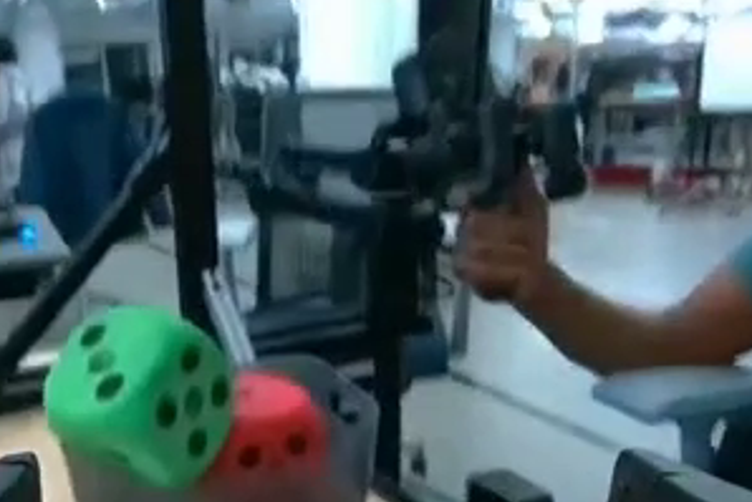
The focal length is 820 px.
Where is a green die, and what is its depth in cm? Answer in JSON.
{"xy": [140, 377], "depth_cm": 42.8}
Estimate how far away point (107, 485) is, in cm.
46.4
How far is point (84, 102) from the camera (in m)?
3.38
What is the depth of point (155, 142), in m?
0.77
